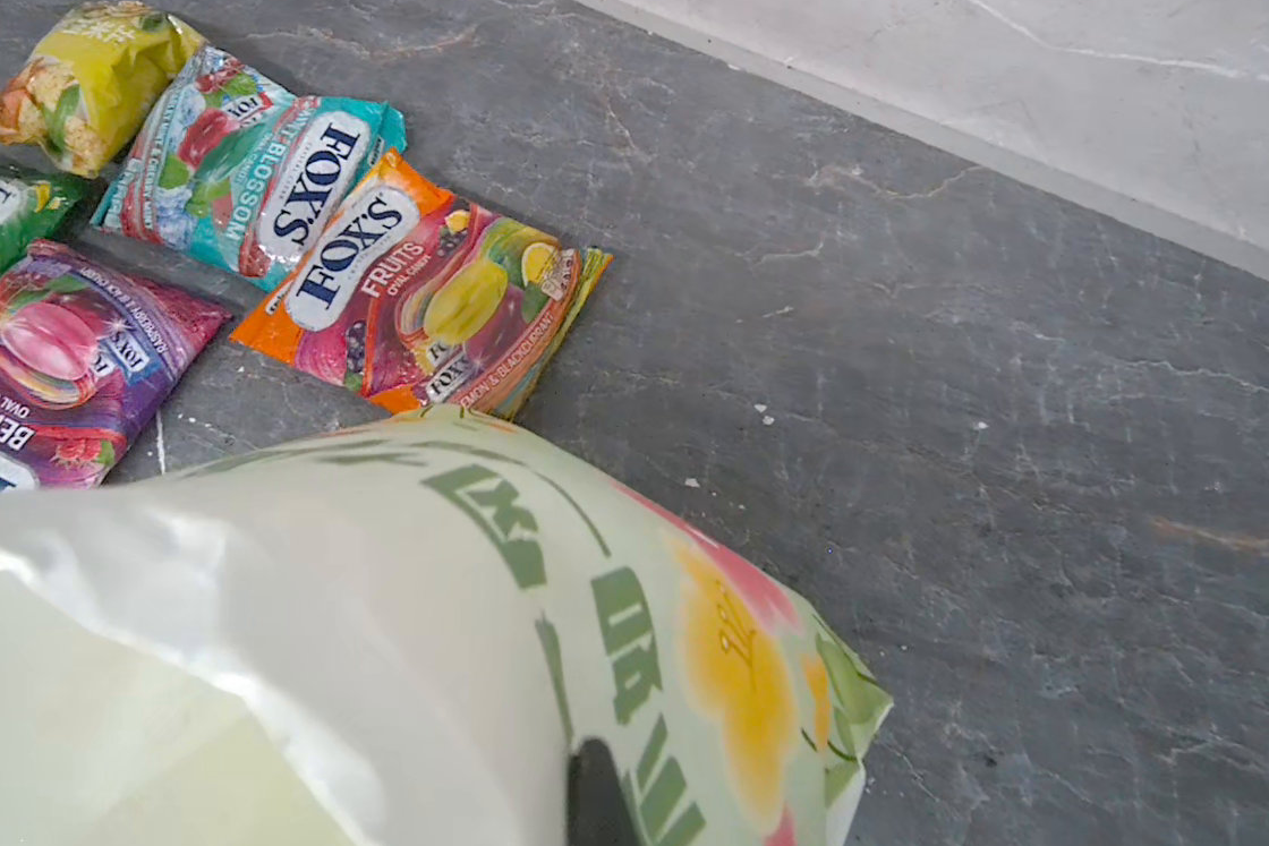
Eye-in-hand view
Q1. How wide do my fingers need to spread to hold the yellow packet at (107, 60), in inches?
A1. Just about 4.2 inches.

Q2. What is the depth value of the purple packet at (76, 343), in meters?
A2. I'd estimate 0.396 meters.

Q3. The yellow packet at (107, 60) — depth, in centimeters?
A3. I'd say 45.6 centimeters.

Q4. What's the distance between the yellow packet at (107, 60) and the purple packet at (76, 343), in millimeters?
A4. Estimated: 170 millimeters.

